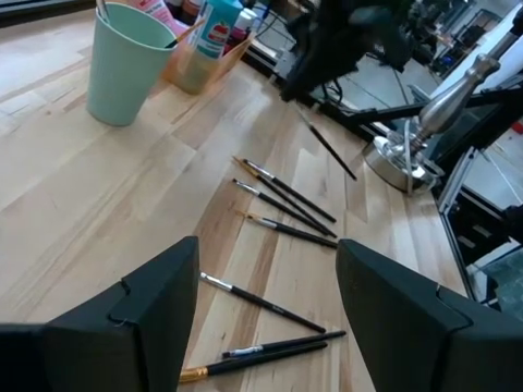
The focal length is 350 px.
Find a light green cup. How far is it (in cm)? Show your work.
Pixel: (130, 52)
Edges: (92, 62), (162, 69)
Size in the image = √((162 - 92)² + (69 - 62)²) = 70 px
Real size ≈ 6.9 cm
Distance = focal length × real size / size in the image = 350 × 6.9 / 70 = 34.5 cm
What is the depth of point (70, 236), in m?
0.279
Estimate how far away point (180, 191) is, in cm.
37.9
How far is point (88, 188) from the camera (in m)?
0.320
